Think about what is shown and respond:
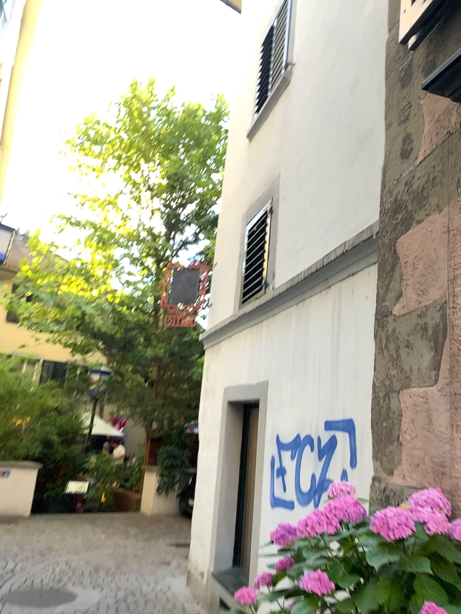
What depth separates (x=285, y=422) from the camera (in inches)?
153

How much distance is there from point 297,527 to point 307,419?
2.07 metres

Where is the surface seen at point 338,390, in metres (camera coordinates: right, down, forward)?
(0.67, 0.56, 3.15)

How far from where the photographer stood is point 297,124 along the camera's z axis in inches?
185

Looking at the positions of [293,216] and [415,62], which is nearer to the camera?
[415,62]

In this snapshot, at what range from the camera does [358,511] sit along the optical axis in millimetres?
1587

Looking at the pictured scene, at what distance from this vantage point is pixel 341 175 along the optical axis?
141 inches

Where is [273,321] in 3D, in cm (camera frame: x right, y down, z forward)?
(38, 18, 444)

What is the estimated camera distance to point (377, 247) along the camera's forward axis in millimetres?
2350

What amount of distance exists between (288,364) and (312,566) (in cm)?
256

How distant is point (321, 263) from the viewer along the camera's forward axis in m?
3.44

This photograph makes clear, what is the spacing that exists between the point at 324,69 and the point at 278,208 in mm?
1278

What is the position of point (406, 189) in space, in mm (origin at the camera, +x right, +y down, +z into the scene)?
(758, -478, 2211)

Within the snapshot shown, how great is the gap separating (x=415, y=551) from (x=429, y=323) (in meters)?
0.84

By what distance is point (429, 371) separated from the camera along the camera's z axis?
5.94 ft

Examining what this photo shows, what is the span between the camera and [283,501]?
145 inches

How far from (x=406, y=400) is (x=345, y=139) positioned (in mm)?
2279

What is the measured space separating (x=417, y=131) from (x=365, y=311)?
1153 millimetres

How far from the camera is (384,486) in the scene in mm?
1950
